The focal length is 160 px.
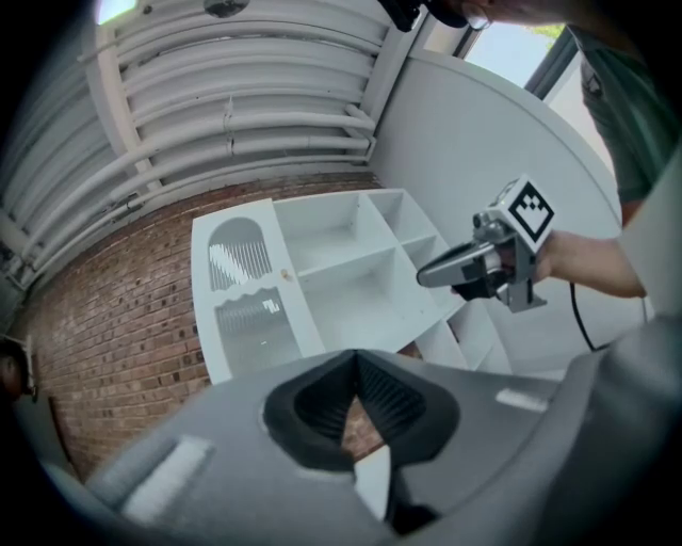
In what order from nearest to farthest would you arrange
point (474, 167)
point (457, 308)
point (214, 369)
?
1. point (214, 369)
2. point (457, 308)
3. point (474, 167)

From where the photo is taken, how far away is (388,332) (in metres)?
0.69

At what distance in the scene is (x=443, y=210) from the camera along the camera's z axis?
0.97 meters

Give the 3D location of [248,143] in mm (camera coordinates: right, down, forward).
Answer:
(-580, -759, 721)

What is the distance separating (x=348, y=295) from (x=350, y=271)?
147 mm

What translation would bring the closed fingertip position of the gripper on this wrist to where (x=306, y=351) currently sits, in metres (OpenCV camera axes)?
(-0.107, 0.147, 0.259)

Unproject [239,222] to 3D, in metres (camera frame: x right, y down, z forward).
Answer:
(-0.365, -0.165, 0.478)

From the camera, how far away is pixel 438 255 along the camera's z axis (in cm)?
74.5

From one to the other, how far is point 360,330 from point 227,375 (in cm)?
50.6

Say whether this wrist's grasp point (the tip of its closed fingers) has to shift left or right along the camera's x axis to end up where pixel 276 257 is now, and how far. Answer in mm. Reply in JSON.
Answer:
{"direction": "left", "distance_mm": 214}

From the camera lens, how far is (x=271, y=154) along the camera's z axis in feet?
2.90

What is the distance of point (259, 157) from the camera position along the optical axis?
86.2 cm

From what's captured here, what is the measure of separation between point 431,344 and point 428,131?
1.30 metres

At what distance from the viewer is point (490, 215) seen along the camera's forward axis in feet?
0.57

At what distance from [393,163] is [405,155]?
0.441 feet

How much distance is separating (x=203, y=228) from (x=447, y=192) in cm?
129.8

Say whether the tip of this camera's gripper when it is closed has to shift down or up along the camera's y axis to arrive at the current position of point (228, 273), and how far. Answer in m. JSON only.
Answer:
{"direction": "up", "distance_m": 0.045}

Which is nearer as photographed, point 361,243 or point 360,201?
point 360,201

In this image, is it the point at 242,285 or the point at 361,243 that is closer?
the point at 242,285

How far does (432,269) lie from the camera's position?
21.5cm

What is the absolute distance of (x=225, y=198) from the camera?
2.820 ft

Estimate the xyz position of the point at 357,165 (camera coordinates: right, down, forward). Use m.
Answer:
(0.107, -1.011, 1.388)

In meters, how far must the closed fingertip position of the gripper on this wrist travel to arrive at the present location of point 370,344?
0.59

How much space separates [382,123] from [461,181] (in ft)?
2.90

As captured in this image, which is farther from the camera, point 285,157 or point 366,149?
point 366,149

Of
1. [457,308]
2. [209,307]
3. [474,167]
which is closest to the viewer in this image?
[209,307]

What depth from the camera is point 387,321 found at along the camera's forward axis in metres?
0.71
